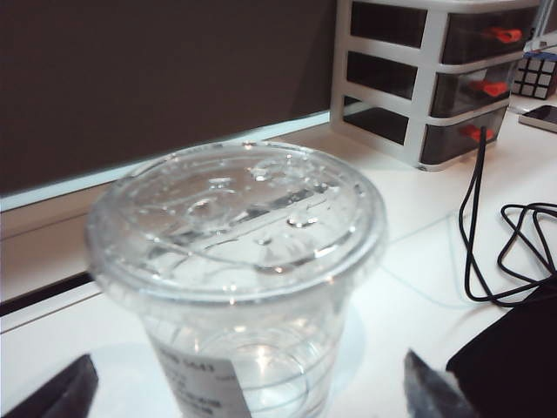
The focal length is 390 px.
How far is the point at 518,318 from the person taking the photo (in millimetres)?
241

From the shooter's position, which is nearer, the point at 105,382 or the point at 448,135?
the point at 105,382

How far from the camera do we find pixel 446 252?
0.305m

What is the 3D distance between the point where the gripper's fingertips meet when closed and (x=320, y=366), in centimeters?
13.6

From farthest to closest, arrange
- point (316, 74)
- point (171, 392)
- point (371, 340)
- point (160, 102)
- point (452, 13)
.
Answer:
point (316, 74), point (160, 102), point (452, 13), point (371, 340), point (171, 392)

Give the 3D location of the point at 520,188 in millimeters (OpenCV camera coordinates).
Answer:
(231, -21, 391)

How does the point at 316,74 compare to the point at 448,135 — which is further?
the point at 316,74

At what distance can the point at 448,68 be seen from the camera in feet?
1.178

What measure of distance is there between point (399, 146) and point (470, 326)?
0.780 feet

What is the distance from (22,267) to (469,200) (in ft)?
1.240

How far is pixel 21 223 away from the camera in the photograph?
33.9cm

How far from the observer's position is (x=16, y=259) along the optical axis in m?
0.299

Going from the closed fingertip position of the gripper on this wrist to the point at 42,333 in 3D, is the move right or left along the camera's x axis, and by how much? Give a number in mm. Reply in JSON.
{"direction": "left", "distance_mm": 137}

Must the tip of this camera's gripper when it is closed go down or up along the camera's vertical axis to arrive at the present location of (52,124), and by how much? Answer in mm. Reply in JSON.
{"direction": "up", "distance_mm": 114}

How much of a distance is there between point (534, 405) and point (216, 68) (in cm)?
37.7

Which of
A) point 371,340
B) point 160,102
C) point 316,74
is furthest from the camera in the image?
point 316,74

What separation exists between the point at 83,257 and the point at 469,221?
12.39 inches

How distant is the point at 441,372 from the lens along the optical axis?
0.213 m

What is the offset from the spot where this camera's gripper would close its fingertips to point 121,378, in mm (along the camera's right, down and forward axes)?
(-79, 52, 118)

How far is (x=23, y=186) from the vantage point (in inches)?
14.44

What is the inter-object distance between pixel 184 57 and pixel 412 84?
0.740 ft

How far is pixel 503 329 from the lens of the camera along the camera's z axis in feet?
0.768

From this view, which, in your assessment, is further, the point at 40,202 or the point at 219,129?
the point at 219,129

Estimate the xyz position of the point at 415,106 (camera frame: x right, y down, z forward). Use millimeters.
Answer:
(129, -103, 396)

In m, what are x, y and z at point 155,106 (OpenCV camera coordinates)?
(-0.129, -0.102, 0.393)

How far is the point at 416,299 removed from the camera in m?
0.262
